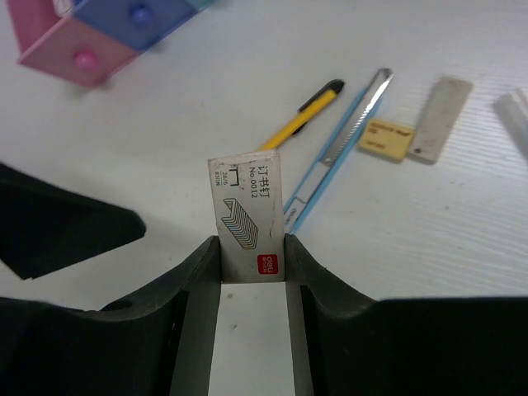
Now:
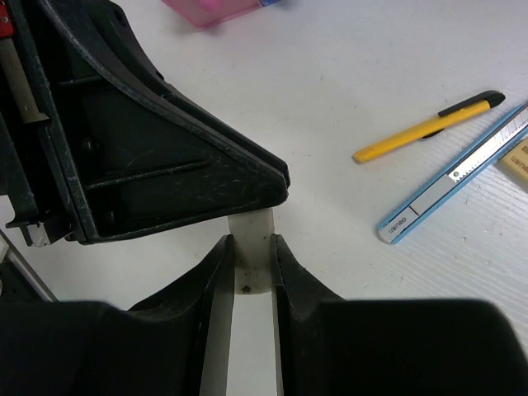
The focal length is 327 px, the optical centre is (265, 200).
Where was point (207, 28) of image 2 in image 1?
[98, 85]
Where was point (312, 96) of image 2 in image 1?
[197, 122]
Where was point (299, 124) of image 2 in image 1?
[193, 150]
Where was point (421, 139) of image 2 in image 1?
[292, 135]
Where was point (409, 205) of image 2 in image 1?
[296, 196]
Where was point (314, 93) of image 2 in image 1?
[199, 119]
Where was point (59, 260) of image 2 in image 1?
hidden
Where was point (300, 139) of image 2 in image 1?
[197, 162]
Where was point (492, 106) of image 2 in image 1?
[337, 93]
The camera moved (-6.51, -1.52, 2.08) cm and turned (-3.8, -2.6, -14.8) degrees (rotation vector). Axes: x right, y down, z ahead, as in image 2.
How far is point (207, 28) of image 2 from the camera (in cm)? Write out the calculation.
Same point in image 1: (98, 85)
Lens distortion: small
With the camera's turn undone = (98, 85) rotated by (3.8, 2.6, 14.8) degrees = (149, 25)
Shift in x = 149 - 207 = -58 px
Pixels from centre = 149 - 265 = -116 px
Depth = (focal length * move right - pixels from centre * move ahead) / shift = (327 * (-6.51) - (-116) * 2.08) / (-58) = (-2128.77 - (-241.28)) / (-58) = -1887.49 / (-58) = 32.5 cm
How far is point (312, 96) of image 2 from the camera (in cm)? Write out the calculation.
Same point in image 1: (197, 122)
Lens distortion: small
With the camera's turn undone = (197, 122) rotated by (3.8, 2.6, 14.8) degrees = (236, 86)
Shift in x = 236 - 312 = -76 px
Pixels from centre = 236 - 265 = -29 px
Depth = (focal length * move right - pixels from centre * move ahead) / shift = (327 * (-6.51) - (-29) * 2.08) / (-76) = (-2128.77 - (-60.32)) / (-76) = -2068.45 / (-76) = 27.2 cm
